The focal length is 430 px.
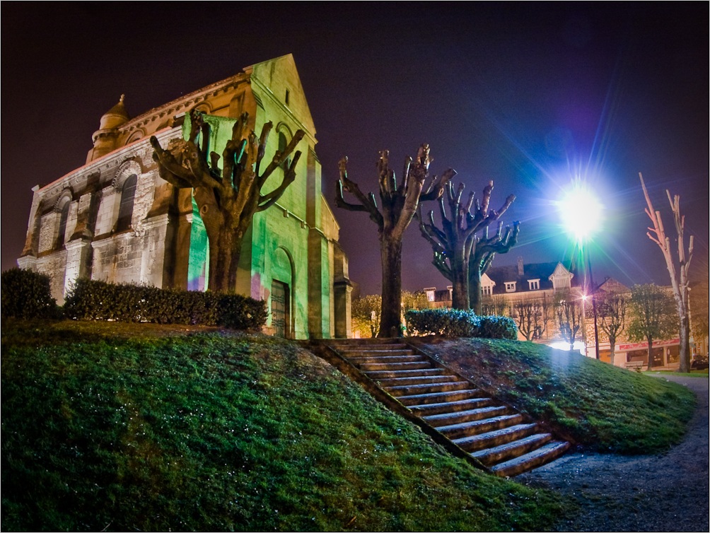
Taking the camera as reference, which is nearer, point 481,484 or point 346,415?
point 481,484

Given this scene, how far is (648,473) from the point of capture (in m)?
6.97

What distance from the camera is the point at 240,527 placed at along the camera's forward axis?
4.12 metres

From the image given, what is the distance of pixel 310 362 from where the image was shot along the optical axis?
919 centimetres

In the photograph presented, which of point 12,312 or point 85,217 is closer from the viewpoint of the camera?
point 12,312

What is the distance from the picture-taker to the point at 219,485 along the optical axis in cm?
455

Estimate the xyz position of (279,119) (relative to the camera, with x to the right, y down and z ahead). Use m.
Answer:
(-4.02, -7.83, 22.73)

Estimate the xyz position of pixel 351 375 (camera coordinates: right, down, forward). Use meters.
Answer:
(-0.08, 2.35, 9.18)

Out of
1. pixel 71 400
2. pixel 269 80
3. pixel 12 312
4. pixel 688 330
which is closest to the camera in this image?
pixel 71 400

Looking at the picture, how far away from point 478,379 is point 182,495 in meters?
8.32

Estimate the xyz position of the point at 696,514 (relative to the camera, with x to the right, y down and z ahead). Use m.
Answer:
(4.24, 3.08, 5.28)

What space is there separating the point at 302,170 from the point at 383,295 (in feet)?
39.6

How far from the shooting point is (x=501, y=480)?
6172mm

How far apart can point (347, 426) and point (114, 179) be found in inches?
755

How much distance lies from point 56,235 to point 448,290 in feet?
154

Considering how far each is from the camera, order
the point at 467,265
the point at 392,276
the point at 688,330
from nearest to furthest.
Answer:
the point at 392,276
the point at 467,265
the point at 688,330

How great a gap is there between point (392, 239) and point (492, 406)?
7712 millimetres

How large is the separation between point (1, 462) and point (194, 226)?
44.7 ft

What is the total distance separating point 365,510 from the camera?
187 inches

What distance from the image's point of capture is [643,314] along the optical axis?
1465 inches

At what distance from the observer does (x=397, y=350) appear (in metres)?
11.9

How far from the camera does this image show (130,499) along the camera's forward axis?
4.04 meters

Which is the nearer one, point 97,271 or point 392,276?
point 392,276
